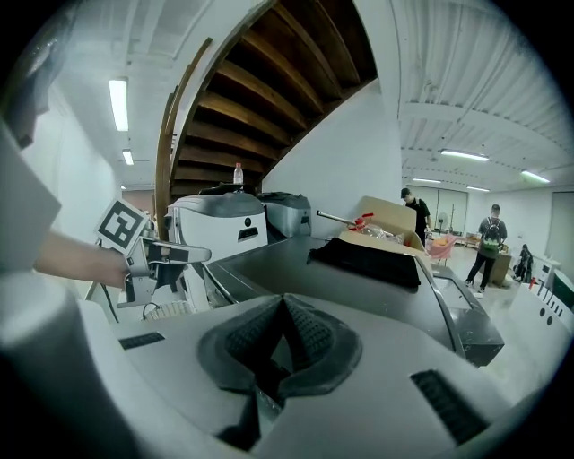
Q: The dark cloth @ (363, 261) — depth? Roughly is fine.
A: ~40 centimetres
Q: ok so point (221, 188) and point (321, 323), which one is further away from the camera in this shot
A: point (221, 188)
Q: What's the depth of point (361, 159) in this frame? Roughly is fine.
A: ~123 centimetres
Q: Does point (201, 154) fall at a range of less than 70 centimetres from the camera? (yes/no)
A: no
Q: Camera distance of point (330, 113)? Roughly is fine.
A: ~124 centimetres
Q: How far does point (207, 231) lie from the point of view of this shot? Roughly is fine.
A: ~60 centimetres
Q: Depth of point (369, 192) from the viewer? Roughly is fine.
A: ~127 centimetres
